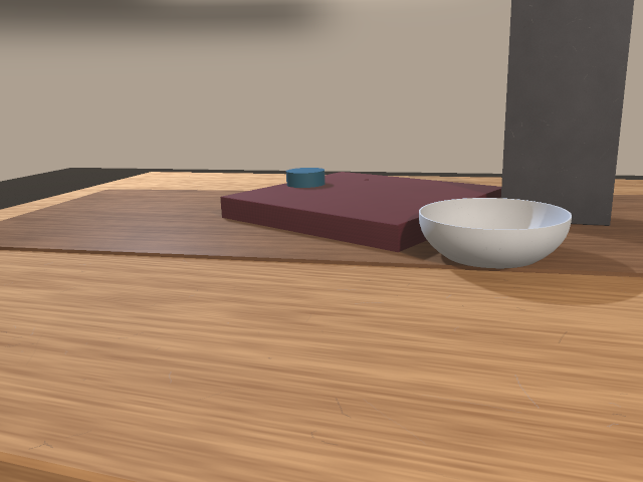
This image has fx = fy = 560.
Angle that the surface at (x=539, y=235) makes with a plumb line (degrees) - 6°
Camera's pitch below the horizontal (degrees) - 15°
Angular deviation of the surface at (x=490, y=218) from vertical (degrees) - 28°
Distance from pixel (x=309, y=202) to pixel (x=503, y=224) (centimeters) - 16 centimetres
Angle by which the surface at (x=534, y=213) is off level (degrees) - 77°
